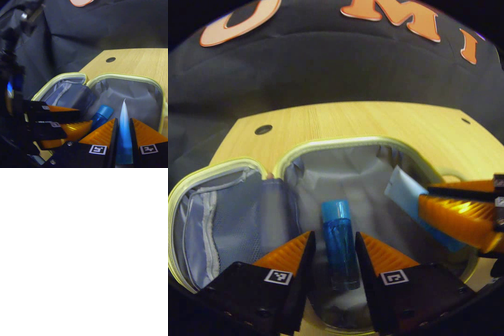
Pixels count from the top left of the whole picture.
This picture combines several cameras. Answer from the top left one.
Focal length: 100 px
Point (48, 90) lies at roughly 0.457 metres from the camera.
Of the pair point (153, 11) and the flat blue-and-white tube located at (124, 129), the one farther out is point (153, 11).
Point (137, 68) and the flat blue-and-white tube located at (124, 129) are 0.323 metres apart.
